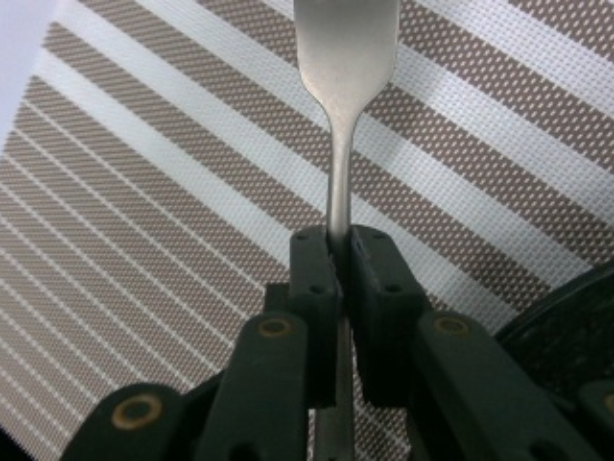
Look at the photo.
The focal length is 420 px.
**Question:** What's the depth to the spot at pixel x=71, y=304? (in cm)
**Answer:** 17.4 centimetres.

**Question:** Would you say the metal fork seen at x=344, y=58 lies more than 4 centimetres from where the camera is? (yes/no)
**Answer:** Yes.

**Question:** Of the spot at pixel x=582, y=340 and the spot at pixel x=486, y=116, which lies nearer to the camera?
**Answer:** The spot at pixel x=582, y=340.

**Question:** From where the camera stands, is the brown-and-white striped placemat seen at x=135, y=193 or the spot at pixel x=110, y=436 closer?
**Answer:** The spot at pixel x=110, y=436.

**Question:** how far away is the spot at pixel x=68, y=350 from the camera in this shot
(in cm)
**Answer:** 17.7 centimetres.

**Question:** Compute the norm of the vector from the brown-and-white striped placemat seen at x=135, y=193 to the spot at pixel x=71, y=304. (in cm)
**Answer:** 5.8 centimetres.

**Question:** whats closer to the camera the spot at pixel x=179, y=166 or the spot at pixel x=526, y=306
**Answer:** The spot at pixel x=526, y=306.

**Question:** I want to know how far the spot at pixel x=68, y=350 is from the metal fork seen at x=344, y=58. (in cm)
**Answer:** 16.8 centimetres.

